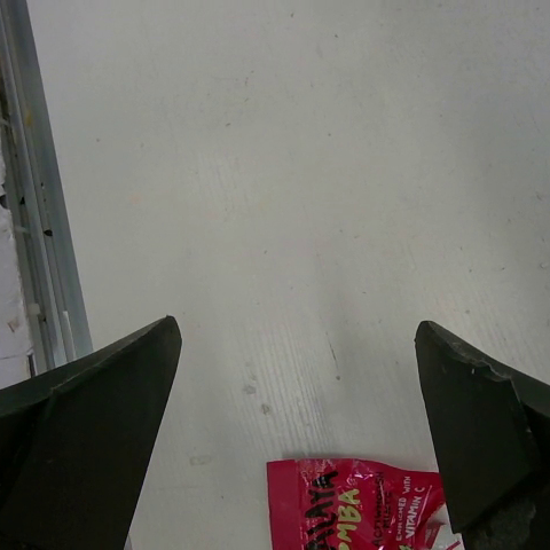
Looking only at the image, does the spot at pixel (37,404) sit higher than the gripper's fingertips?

No.

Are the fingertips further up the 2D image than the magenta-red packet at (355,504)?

Yes.

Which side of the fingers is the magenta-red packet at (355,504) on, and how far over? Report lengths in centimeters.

Close to 2.8 cm to the right.

